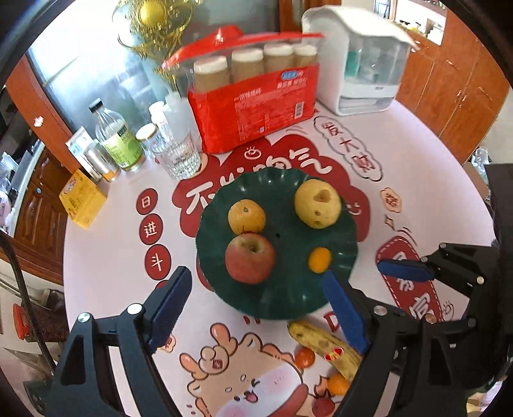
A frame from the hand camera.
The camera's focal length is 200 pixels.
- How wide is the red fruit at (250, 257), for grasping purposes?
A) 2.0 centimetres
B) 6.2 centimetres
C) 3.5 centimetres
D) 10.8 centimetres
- B)
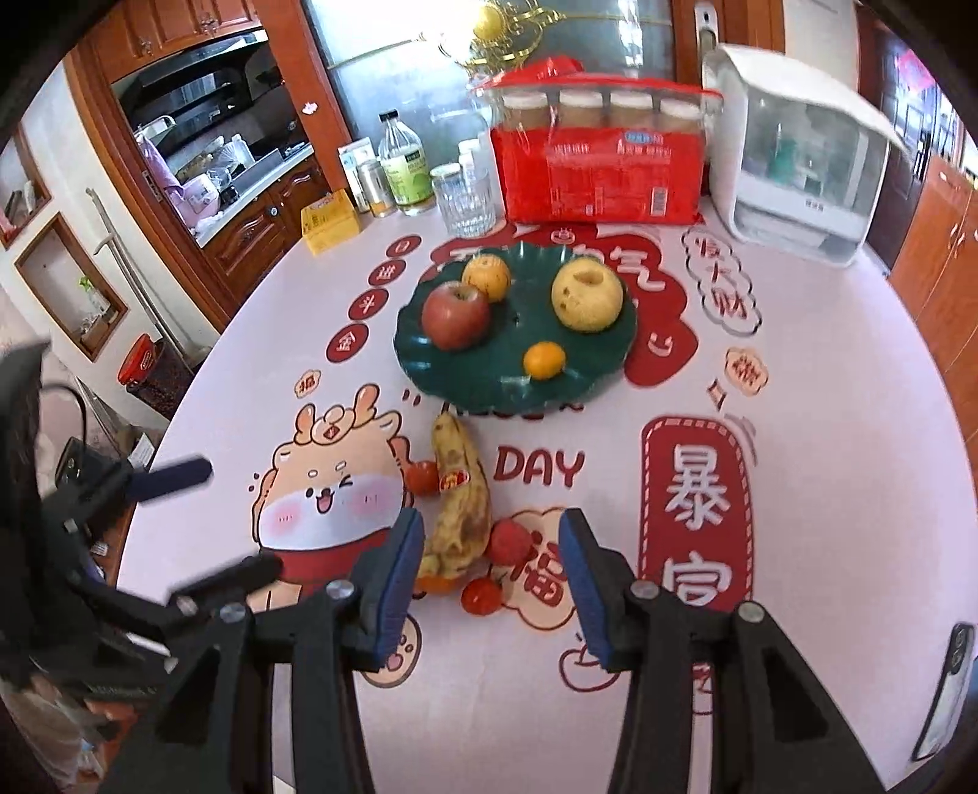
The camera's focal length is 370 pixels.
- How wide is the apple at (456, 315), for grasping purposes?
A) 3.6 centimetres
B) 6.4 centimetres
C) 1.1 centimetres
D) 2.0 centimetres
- B)
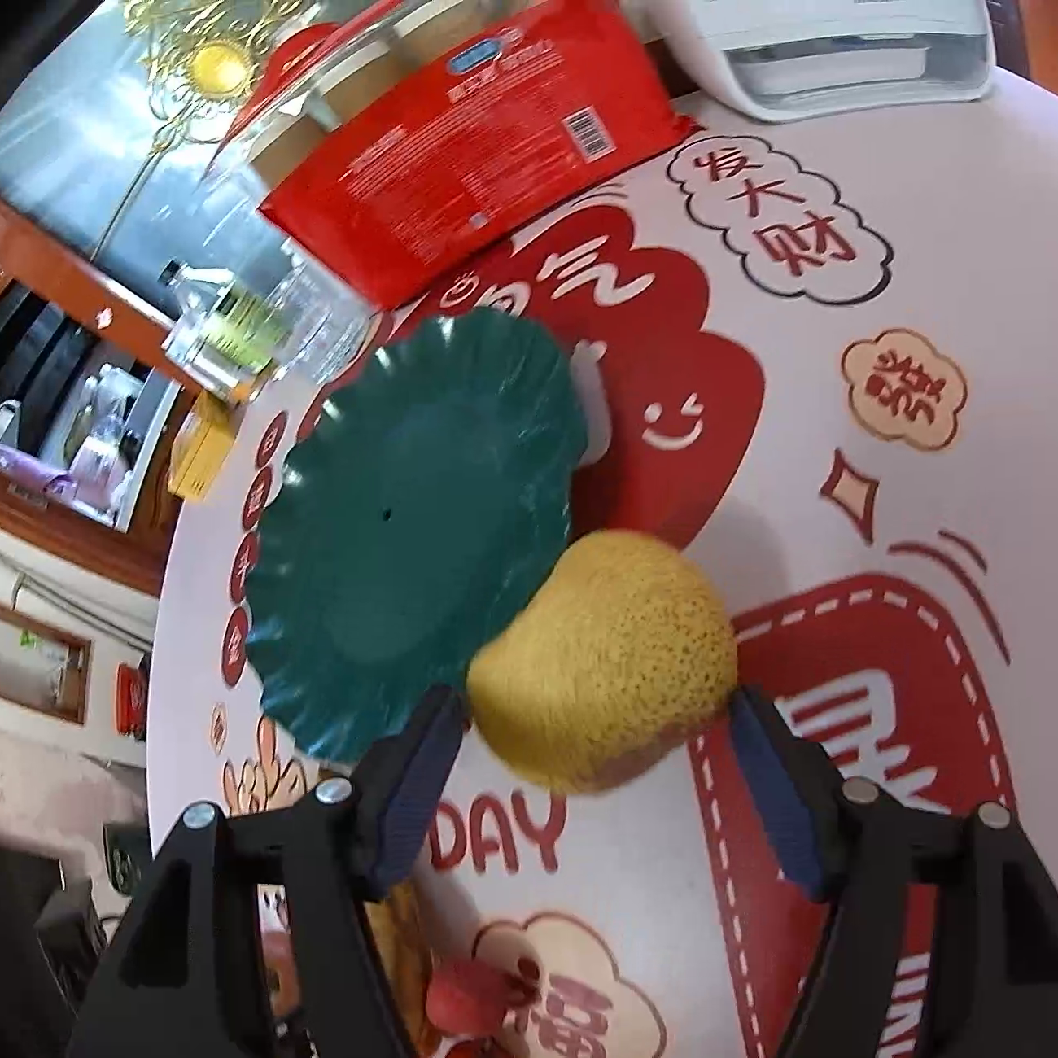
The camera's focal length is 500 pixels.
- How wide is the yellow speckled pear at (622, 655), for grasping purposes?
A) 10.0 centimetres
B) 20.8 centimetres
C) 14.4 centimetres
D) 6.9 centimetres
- D)
